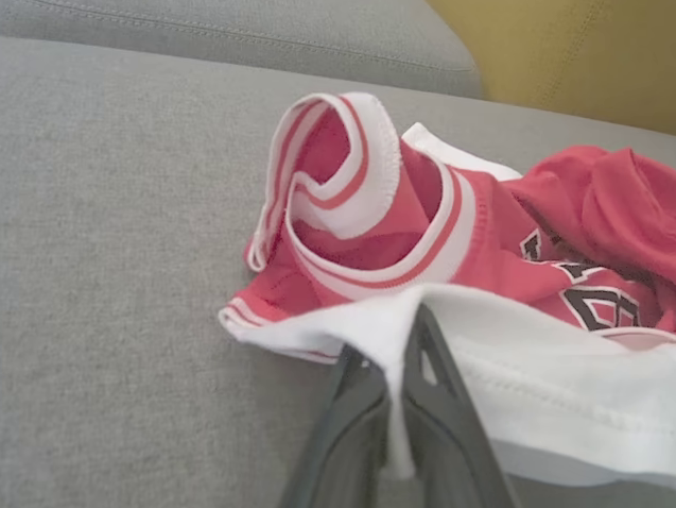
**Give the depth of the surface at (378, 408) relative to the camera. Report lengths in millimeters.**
About 77 mm.

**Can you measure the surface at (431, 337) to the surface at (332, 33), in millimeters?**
Just about 552 mm.

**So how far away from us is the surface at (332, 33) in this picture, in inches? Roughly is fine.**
The camera is 23 in from the surface at (332, 33).

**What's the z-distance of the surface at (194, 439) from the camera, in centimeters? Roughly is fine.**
16 cm.

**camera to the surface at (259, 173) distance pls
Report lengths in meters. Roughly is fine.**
I'd estimate 0.27 m.

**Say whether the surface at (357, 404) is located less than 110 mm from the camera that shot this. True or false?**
True

